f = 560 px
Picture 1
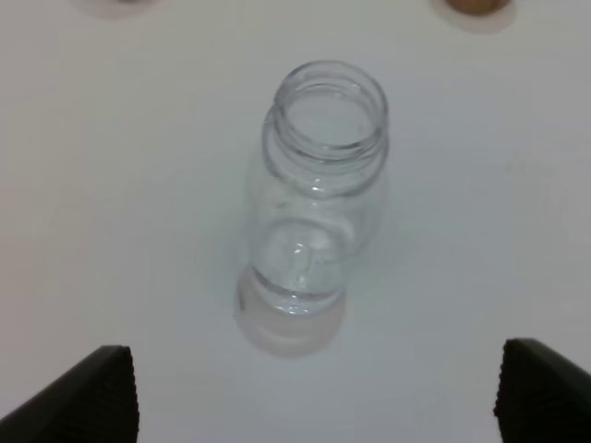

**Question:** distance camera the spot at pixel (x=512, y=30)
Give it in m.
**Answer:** 0.413

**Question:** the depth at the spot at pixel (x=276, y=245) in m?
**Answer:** 0.317

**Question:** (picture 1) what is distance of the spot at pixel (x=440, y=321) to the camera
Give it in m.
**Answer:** 0.303

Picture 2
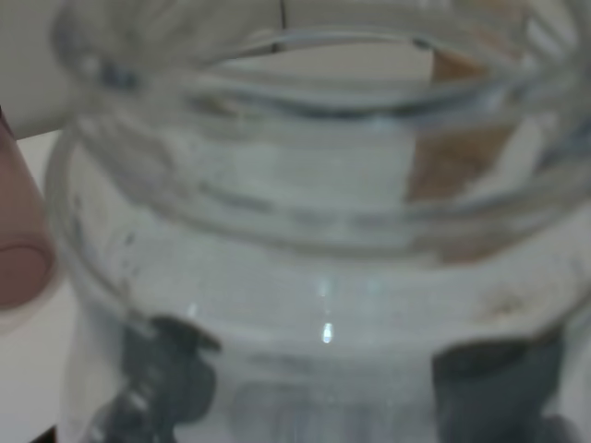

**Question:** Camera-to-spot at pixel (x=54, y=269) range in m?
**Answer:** 0.276

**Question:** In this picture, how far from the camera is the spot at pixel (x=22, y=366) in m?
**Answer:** 0.241

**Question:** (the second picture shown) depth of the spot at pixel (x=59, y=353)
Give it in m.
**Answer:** 0.245

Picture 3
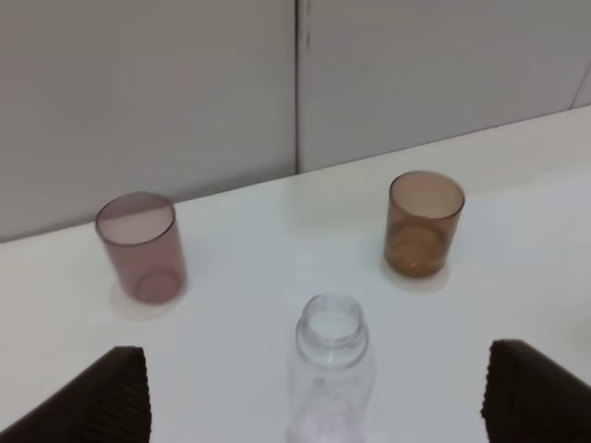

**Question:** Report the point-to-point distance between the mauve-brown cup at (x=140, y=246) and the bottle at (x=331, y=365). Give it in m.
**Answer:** 0.187

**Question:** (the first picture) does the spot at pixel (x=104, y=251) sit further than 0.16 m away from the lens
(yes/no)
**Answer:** Yes.

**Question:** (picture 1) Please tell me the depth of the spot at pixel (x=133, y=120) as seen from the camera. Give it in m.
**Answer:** 0.349

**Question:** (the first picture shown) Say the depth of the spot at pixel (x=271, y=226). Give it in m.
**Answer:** 0.322

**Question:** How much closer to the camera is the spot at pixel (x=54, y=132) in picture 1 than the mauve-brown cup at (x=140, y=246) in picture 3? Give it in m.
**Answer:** 0.129

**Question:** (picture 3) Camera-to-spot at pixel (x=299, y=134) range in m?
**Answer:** 0.654

